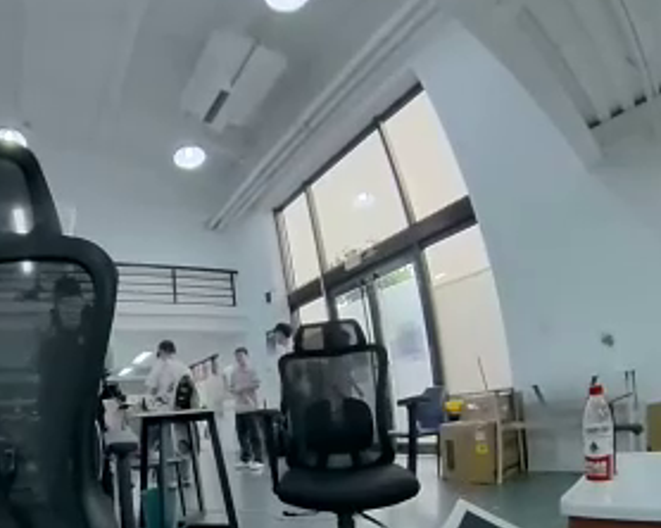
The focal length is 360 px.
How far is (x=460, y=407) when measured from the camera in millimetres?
3631

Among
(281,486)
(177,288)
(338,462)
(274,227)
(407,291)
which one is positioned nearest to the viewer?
(281,486)

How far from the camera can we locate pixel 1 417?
13.90 inches

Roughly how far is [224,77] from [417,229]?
3231mm

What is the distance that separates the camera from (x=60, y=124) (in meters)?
4.872

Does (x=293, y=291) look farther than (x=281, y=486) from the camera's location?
Yes

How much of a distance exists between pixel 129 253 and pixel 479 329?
5603mm

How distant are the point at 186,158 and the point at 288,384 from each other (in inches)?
223.89

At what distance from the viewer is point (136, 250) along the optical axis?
6.046 m

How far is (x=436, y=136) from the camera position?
17.257 feet

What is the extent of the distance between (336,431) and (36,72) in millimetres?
5911

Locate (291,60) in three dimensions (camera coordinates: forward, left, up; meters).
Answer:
(5.525, 0.388, 3.044)

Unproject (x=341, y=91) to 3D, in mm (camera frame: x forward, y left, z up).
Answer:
(5287, -251, 2367)

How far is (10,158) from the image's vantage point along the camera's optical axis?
1.341 ft

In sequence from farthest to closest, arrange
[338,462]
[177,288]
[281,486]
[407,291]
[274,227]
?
[274,227]
[177,288]
[407,291]
[338,462]
[281,486]

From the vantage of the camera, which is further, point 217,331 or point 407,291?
point 217,331

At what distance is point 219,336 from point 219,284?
1028mm

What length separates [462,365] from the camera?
4592 millimetres

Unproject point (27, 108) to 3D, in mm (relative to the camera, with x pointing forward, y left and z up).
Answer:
(4322, 4202, 2812)

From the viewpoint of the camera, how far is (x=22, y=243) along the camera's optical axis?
0.395 m

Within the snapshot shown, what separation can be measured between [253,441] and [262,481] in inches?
43.42

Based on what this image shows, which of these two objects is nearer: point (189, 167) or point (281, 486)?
point (281, 486)

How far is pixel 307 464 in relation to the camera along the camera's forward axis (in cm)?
151.6
